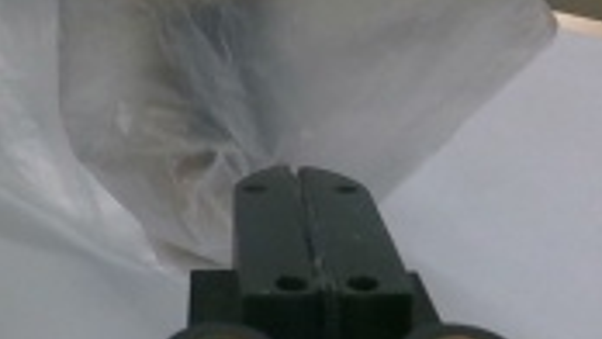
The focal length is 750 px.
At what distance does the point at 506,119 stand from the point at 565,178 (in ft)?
0.18

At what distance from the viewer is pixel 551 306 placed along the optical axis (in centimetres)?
28.0

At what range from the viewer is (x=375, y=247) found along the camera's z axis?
92 mm

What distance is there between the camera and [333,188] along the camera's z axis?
0.387 ft

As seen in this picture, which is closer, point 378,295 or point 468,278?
point 378,295

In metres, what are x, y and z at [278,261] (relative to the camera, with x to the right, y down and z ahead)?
(-0.003, 0.011, 0.089)

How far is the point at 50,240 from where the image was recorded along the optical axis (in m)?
0.32

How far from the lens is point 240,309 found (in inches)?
3.26

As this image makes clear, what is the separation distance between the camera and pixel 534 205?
13.11 inches

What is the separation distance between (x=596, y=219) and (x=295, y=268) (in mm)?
265

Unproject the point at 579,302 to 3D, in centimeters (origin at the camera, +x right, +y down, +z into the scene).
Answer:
(10.0, 4.8, 28.2)

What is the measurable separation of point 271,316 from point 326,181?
44 mm

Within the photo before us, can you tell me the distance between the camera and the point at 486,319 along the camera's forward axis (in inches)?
10.83

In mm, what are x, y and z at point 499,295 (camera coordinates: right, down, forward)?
(73, 47, 285)

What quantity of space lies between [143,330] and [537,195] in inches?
7.06

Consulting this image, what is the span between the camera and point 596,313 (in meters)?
0.28

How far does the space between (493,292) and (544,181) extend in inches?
3.20

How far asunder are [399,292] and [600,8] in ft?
5.43

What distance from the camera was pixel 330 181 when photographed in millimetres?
122
